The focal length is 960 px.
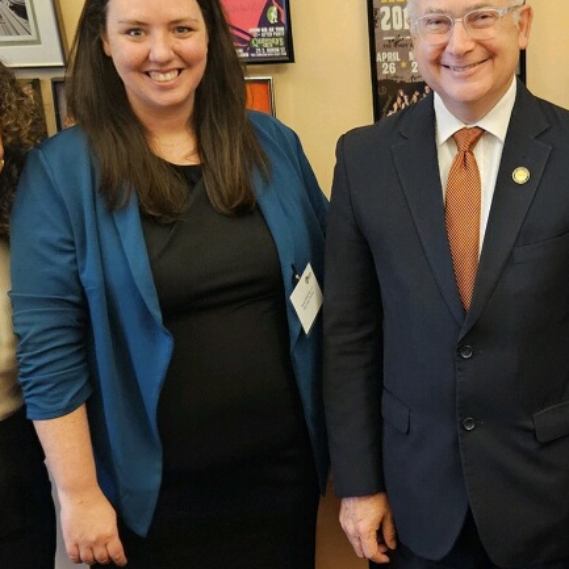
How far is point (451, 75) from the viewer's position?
1568 millimetres

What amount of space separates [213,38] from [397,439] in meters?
0.80

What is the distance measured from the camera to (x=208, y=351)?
1764mm

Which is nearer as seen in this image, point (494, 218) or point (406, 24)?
point (494, 218)

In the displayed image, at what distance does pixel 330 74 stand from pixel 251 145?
0.40 meters

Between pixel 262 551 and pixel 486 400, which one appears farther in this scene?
pixel 262 551

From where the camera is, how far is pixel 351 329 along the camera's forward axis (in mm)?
1720

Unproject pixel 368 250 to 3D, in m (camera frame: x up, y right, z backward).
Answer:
(0.06, 0.15, -1.70)

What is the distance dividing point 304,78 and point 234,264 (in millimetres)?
576

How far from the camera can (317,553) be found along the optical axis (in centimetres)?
228

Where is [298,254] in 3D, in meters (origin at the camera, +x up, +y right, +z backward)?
(0.05, 0.03, -1.79)

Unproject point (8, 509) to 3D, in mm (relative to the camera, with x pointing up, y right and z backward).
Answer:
(-422, -507, -1859)

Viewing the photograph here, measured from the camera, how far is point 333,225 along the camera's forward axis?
1.72 metres

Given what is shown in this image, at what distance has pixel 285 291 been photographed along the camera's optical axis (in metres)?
1.78

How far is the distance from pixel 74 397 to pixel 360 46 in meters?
0.95

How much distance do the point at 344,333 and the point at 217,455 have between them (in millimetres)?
339

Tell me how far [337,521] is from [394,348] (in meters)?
0.74

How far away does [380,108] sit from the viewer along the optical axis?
2092 millimetres

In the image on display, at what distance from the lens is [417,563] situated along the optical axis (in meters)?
1.77

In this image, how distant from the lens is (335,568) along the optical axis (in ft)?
7.47

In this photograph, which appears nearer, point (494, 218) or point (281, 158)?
point (494, 218)
